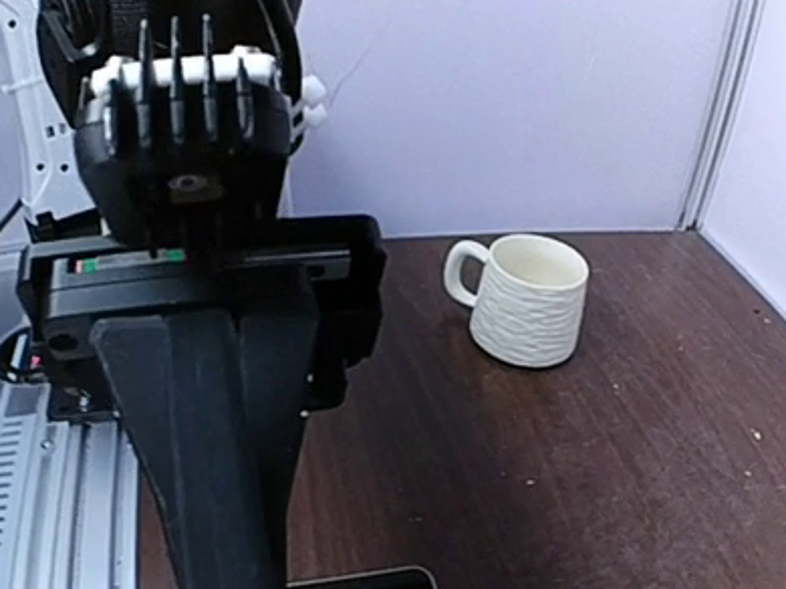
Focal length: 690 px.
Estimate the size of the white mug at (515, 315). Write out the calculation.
True size ≈ 12.3 cm
Opposite edges: (515, 234), (515, 366)
Apparent size = 366 - 234 = 132 px
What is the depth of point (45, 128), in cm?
42.2
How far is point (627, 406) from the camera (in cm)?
57.3
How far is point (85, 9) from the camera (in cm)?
22.3
